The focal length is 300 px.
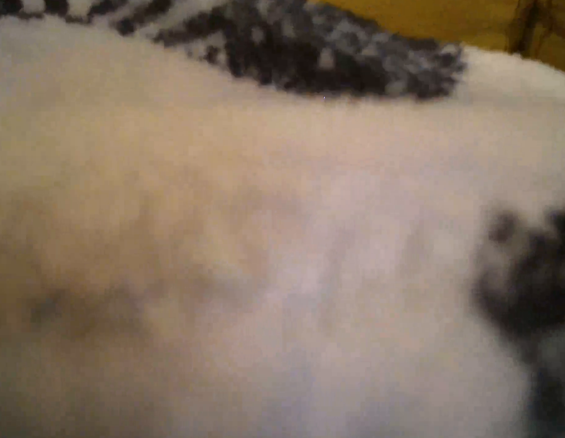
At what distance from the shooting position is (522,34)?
1.118 ft

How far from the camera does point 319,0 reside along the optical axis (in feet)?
1.54

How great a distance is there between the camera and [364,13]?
420 mm

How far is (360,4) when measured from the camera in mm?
423

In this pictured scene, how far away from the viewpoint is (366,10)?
0.42m

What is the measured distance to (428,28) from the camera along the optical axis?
369mm

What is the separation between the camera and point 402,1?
382 mm

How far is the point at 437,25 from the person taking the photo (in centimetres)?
36.3
